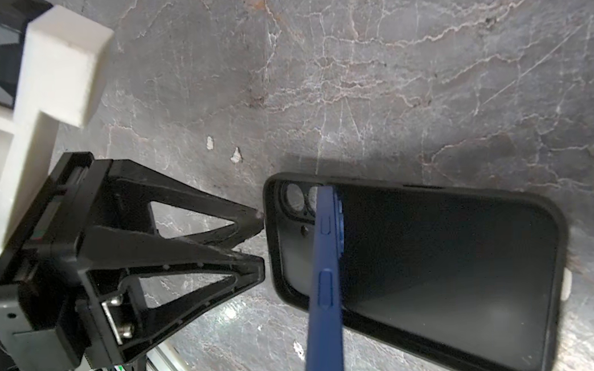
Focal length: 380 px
Operator: distance from camera to the blue phone seen at <321, 343>? Give it in cm.
Robot: approx. 8.3 centimeters
Operator: Would you say the black phone case seen at <446, 272> lies more than 7 centimeters from where the camera is?
Robot: yes
Operator: How far away does pixel <247, 325> sit from the point where this was shot? Give it in cm.
Robot: approx. 27.4 centimeters
Operator: Report the depth value at pixel <22, 89>. Give it in cm.
Robot: approx. 14.0 centimeters
Operator: Which is closer to where the photo was taken from, pixel <13, 57> or pixel <384, 7>?
Robot: pixel <13, 57>
Operator: Looking at this photo, what's the depth of pixel <509, 107>? Give it in cm.
Robot: approx. 13.7 centimeters
Operator: Find the distance between pixel <563, 272> and the camera. Give it in cm.
Robot: approx. 12.9 centimeters
Operator: Tell me the distance from the viewpoint to pixel <532, 34>. Give it in cm.
Robot: approx. 13.0 centimeters
